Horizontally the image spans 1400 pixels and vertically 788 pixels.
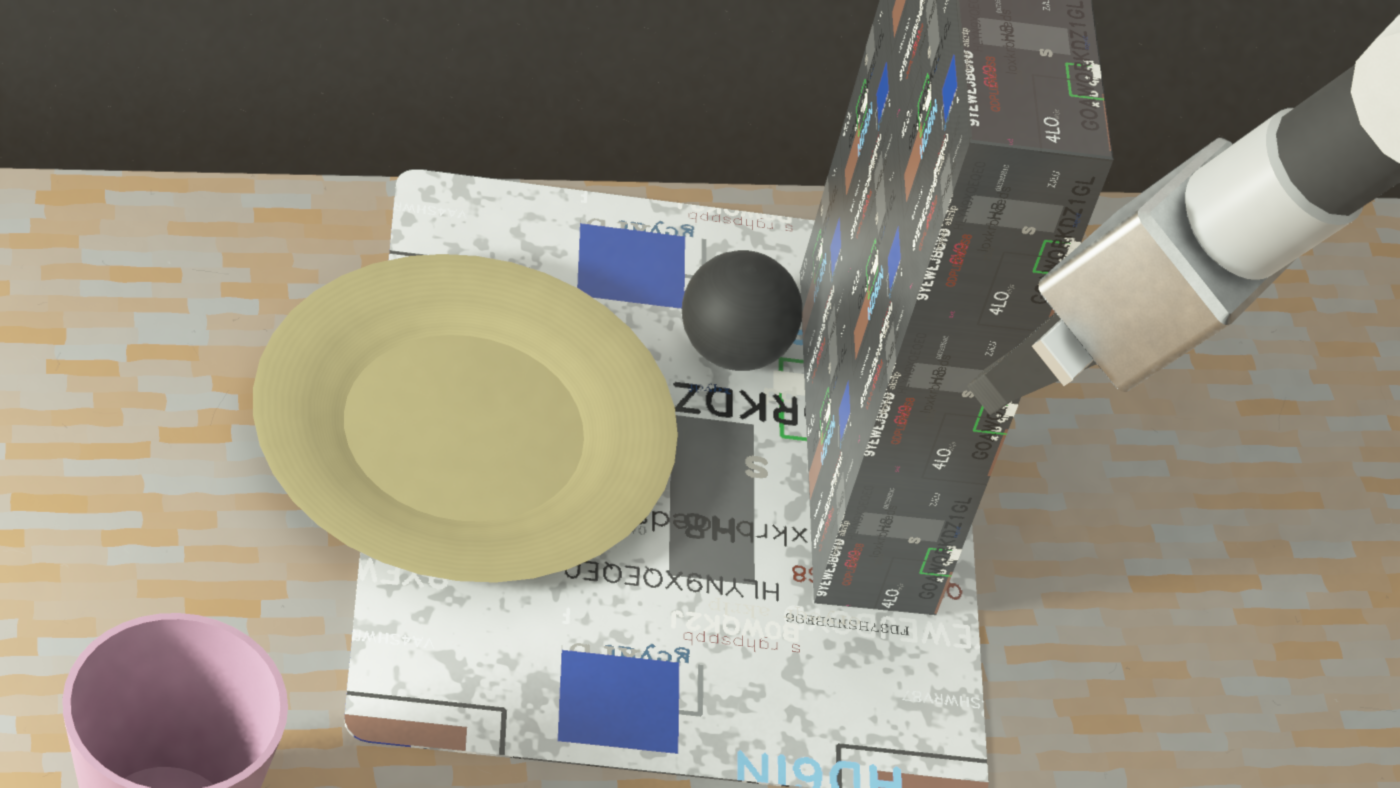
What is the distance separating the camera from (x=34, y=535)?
137.3 cm

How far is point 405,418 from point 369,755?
0.593ft

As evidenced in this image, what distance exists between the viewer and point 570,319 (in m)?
1.491

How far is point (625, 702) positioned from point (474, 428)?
158 millimetres

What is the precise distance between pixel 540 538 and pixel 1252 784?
1.088 ft

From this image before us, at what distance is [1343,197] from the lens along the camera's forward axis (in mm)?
1076

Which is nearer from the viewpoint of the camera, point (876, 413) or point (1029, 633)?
point (876, 413)

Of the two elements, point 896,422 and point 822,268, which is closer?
point 896,422

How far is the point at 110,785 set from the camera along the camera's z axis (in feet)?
3.943

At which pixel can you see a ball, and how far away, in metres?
[742, 310], 1.463 metres

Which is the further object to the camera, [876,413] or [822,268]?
[822,268]

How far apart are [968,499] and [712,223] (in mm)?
261

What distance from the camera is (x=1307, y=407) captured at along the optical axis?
1557 mm

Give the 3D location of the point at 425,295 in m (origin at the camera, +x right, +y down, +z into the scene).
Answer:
(-0.128, -0.046, 1.486)

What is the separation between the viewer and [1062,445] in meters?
1.512

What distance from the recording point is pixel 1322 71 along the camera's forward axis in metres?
1.951

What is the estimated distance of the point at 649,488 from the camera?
4.694ft

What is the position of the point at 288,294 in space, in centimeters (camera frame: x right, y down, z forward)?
(-19.2, -4.7, 148.8)
